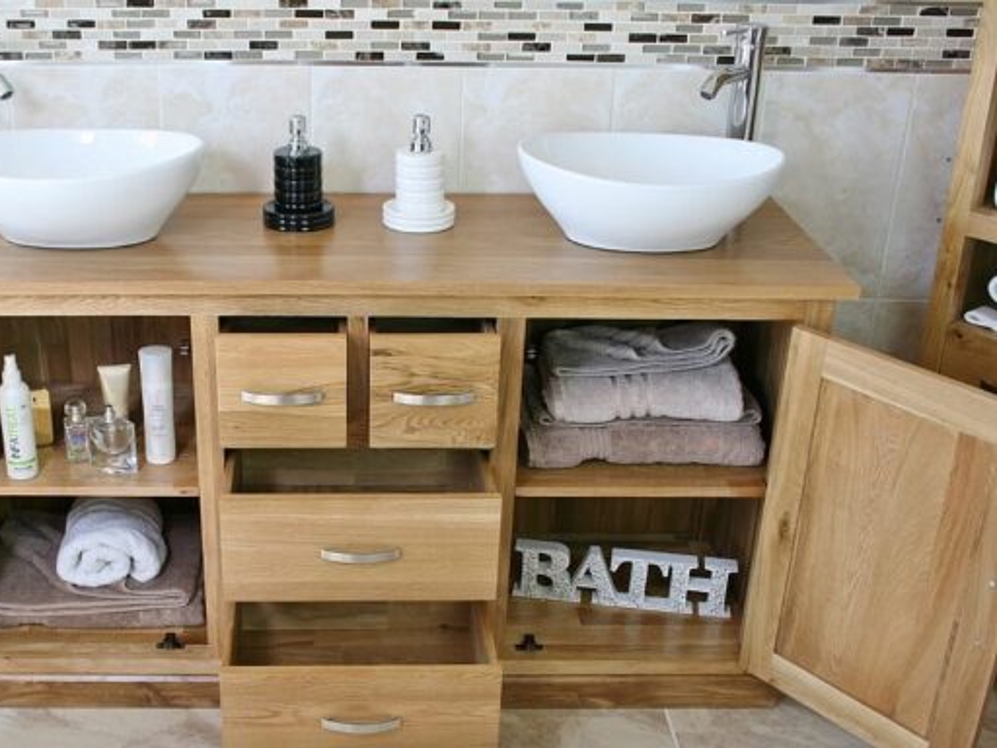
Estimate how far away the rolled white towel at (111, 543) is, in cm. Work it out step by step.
Edges: (57, 549), (167, 549)
Real size ≈ 18.1 cm
Size in pixels = 167 - 57 = 110 px
Focal length ≈ 1300 px
Depth = focal length × real size / size in pixels = 1300 × 18.1 / 110 = 213.9 cm
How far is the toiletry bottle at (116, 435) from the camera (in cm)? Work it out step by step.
Edges: (111, 406), (111, 474)
Real size ≈ 10.7 cm
Size in pixels = 474 - 406 = 68 px
Depth = focal length × real size / size in pixels = 1300 × 10.7 / 68 = 204.6 cm
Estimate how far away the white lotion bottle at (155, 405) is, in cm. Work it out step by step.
Edges: (155, 344), (160, 465)
Real size ≈ 18.5 cm
Size in pixels = √((160 - 155)² + (465 - 344)²) = 121 px
Depth = focal length × real size / size in pixels = 1300 × 18.5 / 121 = 198.8 cm
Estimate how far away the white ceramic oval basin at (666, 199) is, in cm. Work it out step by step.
Edges: (519, 166), (784, 166)
Real size ≈ 38.9 cm
Size in pixels = 784 - 519 = 265 px
Depth = focal length × real size / size in pixels = 1300 × 38.9 / 265 = 190.8 cm
